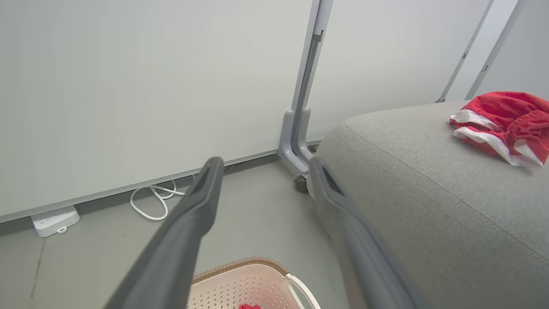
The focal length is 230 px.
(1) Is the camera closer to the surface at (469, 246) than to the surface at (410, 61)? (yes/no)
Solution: yes
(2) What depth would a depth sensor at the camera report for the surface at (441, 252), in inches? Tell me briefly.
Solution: I'd say 14.4 inches.
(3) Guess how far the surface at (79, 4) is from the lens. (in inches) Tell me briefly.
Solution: I'd estimate 15.1 inches.
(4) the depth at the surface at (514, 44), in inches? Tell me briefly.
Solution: About 41.1 inches.
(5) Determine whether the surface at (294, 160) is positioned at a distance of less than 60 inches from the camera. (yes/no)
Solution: yes
